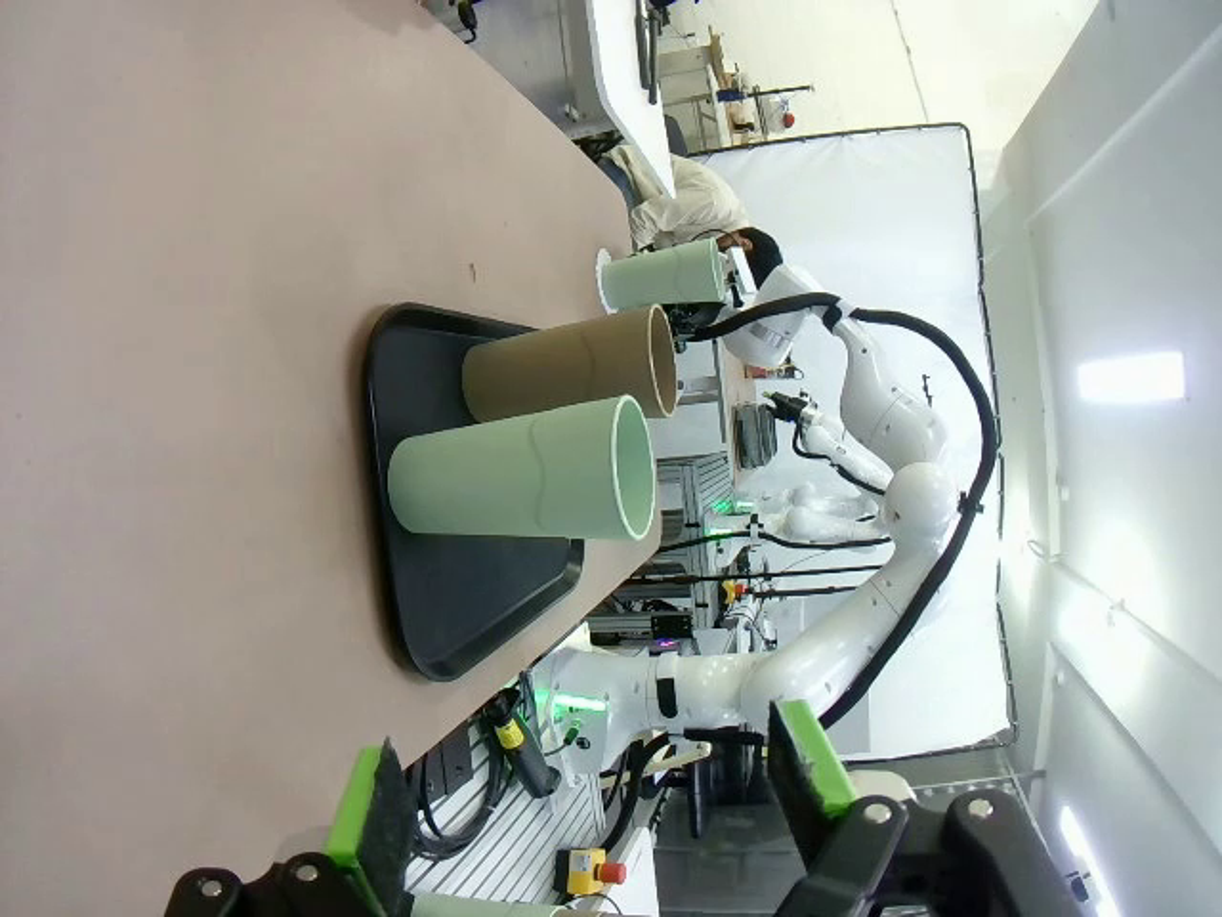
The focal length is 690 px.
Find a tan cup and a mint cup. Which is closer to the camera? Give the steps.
Tan cup: at (617, 354), depth ≈ 48.4 cm
Mint cup: at (566, 472), depth ≈ 38.5 cm
Comparison: 38.5 < 48.4
Closer: mint cup
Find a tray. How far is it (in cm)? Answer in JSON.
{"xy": [464, 593], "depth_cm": 51.6}
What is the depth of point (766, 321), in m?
1.102
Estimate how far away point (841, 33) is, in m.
4.035
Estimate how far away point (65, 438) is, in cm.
21.9
